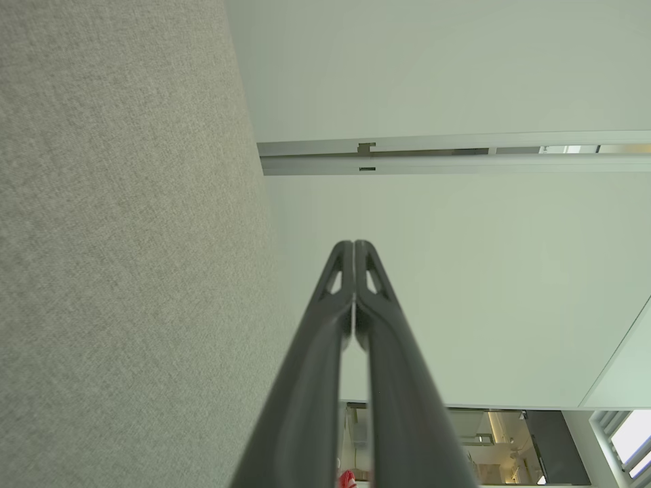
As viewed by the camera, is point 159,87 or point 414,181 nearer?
point 159,87

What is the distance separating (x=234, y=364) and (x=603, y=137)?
73.1cm

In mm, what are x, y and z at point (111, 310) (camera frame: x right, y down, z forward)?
(-113, 35, 180)

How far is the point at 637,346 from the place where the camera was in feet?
2.845

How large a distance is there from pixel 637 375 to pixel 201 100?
1.363m

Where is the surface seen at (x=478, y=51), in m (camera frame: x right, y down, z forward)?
(0.262, -0.329, 0.527)

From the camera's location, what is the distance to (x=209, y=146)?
27.3 cm

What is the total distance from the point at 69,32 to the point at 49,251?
102 millimetres

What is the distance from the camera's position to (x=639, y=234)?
0.678 metres

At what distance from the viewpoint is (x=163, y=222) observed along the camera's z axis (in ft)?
0.717

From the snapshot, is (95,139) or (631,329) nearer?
(95,139)

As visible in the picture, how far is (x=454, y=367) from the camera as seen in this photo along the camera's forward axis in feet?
3.444

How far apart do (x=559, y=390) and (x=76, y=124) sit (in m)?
1.363

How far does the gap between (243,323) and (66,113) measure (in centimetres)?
23.4

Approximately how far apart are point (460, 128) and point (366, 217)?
0.277 m

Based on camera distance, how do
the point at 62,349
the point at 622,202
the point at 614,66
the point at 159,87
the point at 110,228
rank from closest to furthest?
the point at 62,349 → the point at 110,228 → the point at 159,87 → the point at 614,66 → the point at 622,202

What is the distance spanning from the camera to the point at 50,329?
149mm

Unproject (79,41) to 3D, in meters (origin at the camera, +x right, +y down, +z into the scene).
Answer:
(-0.118, -0.097, 0.155)

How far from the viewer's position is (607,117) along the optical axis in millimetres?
548

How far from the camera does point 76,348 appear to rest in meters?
0.161

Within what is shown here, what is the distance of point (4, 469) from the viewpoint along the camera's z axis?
0.131 meters

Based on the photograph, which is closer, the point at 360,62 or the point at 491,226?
the point at 360,62

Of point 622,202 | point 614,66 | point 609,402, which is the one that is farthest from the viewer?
point 609,402
